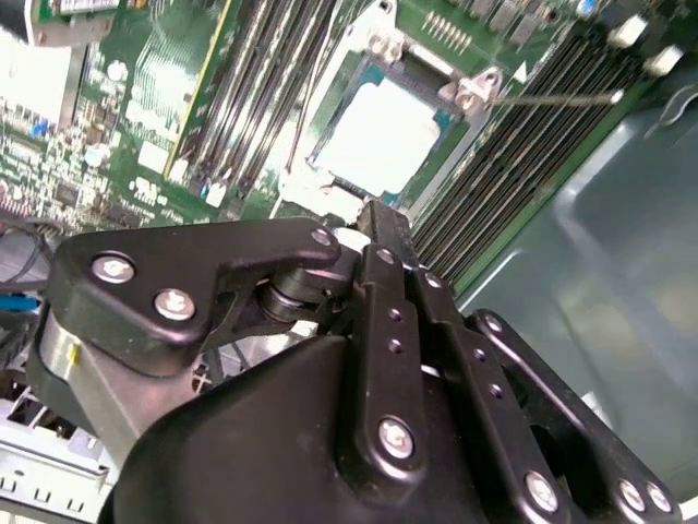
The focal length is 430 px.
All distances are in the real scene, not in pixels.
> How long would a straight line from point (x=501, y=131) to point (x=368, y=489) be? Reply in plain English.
About 18.4 cm.
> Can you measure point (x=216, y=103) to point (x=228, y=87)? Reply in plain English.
It's about 0.9 cm.
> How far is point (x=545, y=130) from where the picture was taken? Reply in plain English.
Looks like 20.2 cm.
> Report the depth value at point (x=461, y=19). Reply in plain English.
Point (x=461, y=19) sits about 18.0 cm away.
